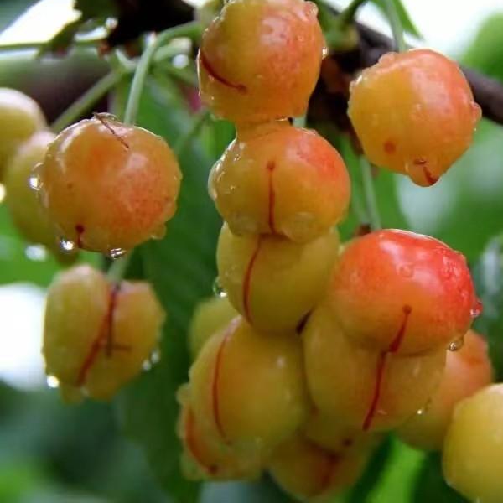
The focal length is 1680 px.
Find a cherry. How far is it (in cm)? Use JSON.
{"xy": [403, 292], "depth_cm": 21.9}
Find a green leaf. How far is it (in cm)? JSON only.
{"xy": [492, 309], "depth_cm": 27.7}
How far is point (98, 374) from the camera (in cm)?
26.0
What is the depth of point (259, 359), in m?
0.24
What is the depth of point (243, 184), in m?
0.22
